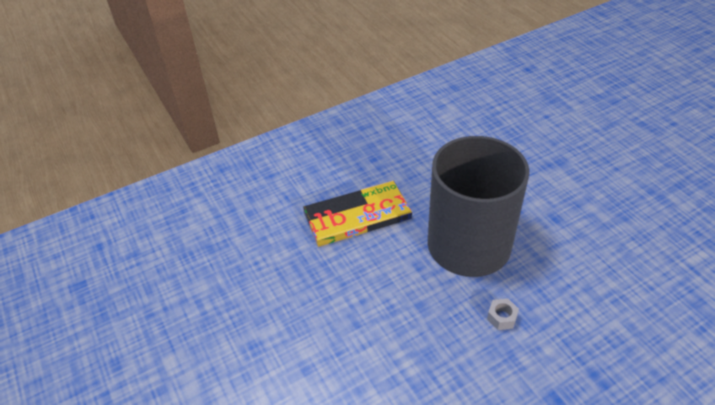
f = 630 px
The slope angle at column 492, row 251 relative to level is 90°.
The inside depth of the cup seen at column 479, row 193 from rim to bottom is 0.068 meters.
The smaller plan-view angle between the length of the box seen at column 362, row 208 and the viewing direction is 72°.
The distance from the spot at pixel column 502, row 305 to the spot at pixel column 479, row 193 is 0.081 meters.
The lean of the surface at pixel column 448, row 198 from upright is 0°.
